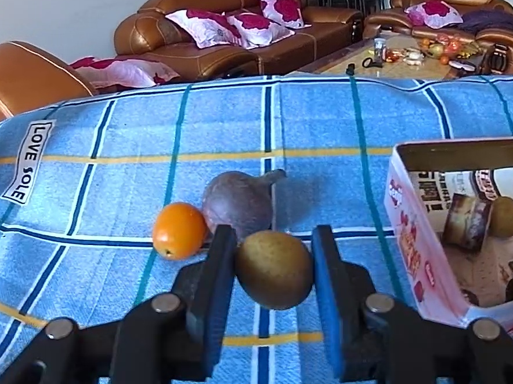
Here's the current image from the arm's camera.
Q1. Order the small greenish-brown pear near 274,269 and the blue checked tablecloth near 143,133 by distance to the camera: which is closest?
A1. the small greenish-brown pear

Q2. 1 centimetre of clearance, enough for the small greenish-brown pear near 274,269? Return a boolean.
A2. false

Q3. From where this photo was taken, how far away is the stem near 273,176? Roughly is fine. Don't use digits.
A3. twenty-three centimetres

